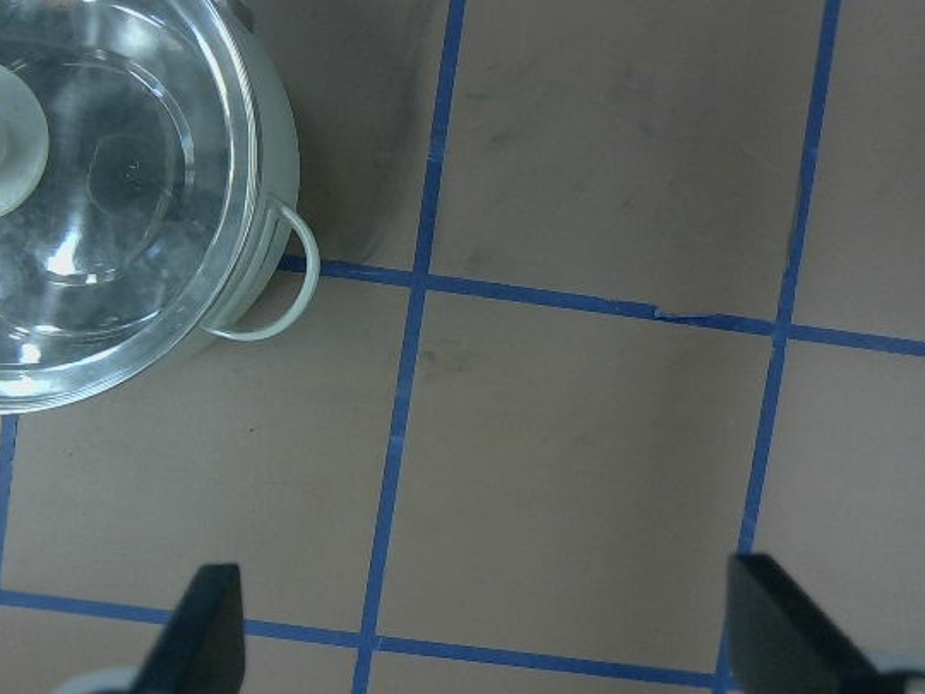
Lining up the fingers on the lid means moving them 0.19 metres left and 0.09 metres up.
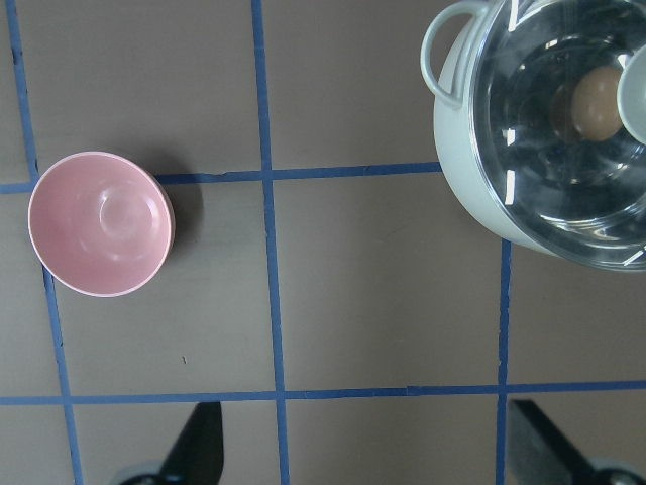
Lining up the fingers on the egg at (596, 110) means moving them 0.21 metres right and 0.14 metres up.
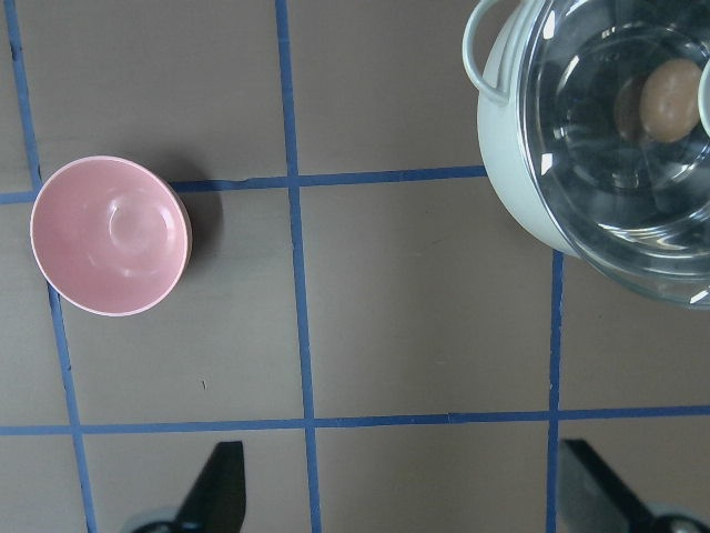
Lining up the fingers on the lid means moving them 0.19 metres right and 0.13 metres up.
